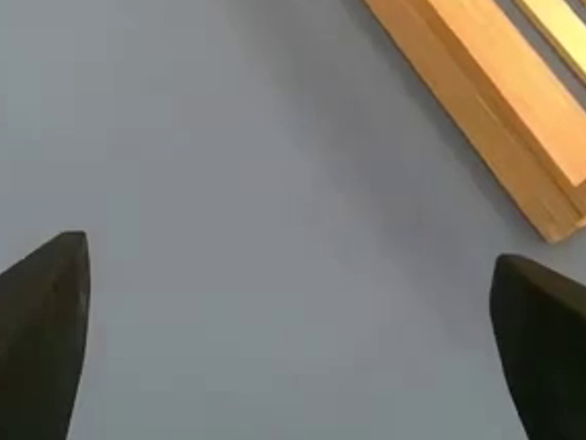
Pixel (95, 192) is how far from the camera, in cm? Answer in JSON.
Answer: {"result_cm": 19.2}
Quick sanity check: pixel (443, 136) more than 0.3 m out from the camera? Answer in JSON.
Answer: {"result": false}
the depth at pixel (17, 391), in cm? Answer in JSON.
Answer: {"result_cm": 6.9}
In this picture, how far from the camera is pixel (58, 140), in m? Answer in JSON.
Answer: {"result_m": 0.195}
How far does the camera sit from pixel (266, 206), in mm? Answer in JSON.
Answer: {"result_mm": 200}
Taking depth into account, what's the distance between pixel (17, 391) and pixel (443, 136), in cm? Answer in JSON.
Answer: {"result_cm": 17.6}
